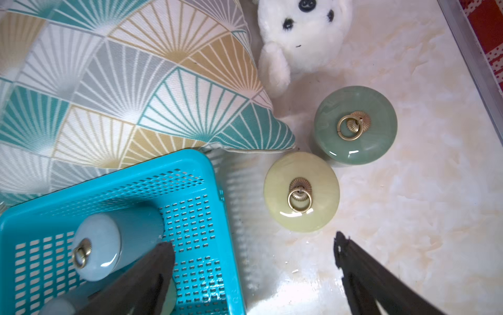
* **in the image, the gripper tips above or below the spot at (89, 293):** above
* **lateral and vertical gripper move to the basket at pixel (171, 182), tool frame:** 11.7 centimeters to the left, 5.7 centimeters down
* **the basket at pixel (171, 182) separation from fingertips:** 19.7 centimeters
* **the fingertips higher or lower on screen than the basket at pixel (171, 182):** lower
